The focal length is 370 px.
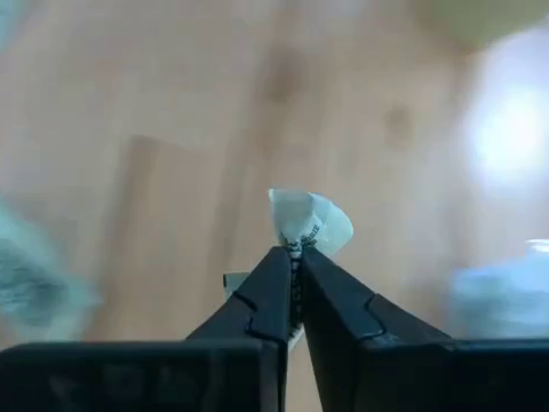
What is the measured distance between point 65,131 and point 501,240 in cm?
22.2

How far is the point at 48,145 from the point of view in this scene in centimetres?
13.9

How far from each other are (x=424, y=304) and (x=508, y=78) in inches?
6.22

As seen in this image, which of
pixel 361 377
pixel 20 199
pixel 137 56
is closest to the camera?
pixel 361 377

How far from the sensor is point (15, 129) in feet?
0.446

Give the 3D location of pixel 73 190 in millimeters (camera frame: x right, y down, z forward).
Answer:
(-76, -6, 139)

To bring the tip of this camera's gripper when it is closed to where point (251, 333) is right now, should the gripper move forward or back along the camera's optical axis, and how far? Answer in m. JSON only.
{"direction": "back", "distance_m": 0.049}

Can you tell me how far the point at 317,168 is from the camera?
177 millimetres

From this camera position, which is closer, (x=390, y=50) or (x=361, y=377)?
(x=361, y=377)

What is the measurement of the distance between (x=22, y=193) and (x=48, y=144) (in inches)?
0.82

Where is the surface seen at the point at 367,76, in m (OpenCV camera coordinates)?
(0.049, -0.069, 0.198)

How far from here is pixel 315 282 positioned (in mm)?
87

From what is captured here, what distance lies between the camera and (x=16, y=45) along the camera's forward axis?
0.464 feet

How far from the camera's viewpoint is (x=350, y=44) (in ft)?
0.650

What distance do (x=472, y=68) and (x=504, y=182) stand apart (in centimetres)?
7.2

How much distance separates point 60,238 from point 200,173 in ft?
0.192

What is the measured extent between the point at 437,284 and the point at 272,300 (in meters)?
0.142

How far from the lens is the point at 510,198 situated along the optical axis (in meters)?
0.216

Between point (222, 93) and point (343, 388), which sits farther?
point (222, 93)

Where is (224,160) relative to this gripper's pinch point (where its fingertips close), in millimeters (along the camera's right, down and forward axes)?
(-30, -38, 52)

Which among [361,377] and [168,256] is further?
[168,256]

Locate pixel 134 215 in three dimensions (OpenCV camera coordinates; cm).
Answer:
(-5.5, 0.4, 14.5)

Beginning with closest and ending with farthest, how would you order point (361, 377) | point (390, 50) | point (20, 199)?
1. point (361, 377)
2. point (20, 199)
3. point (390, 50)

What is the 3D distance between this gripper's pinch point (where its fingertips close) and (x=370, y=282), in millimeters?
77

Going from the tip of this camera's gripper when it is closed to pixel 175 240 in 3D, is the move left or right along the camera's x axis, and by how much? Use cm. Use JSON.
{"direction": "left", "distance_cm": 4.8}

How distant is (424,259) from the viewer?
0.187 metres

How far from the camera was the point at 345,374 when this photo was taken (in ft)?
0.227
